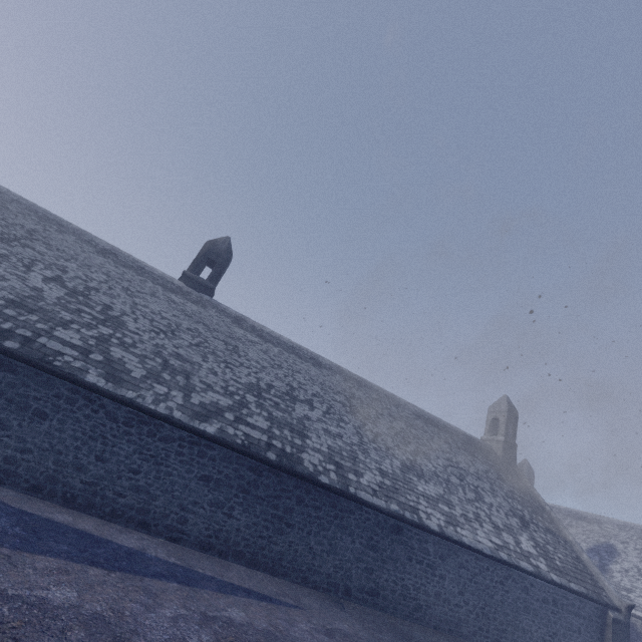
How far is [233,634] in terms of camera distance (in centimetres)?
591

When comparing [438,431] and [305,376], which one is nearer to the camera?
[305,376]

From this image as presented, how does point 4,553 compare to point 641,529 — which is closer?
point 4,553

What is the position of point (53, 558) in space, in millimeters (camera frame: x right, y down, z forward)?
(-4906, 4354, 5891)

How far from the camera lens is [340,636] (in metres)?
7.63

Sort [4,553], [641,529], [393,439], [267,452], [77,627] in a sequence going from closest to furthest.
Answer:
1. [77,627]
2. [4,553]
3. [267,452]
4. [393,439]
5. [641,529]

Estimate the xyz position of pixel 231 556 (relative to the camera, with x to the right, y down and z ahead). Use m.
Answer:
(-2.62, 6.86, 9.37)

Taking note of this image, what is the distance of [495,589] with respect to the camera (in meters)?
12.4

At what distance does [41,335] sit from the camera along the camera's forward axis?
31.0 feet

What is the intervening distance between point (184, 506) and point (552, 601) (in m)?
15.5

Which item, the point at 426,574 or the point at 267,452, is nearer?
the point at 267,452

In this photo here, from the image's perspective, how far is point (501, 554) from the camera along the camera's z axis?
1290cm

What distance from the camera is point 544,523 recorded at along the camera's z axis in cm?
1722

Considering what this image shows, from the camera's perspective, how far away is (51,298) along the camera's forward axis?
1092cm

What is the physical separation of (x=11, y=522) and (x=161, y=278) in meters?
12.1

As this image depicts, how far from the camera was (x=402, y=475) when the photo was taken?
13.6m

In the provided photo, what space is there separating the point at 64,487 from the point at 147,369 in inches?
145

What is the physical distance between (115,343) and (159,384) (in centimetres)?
220

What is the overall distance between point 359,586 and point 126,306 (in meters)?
13.3

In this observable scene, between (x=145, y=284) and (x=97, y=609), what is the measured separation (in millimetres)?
13107

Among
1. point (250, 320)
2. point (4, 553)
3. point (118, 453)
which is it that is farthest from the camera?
point (250, 320)

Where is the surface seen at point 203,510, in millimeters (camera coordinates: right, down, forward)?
(-3451, 5536, 9398)

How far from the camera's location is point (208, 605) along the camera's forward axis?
21.4 ft
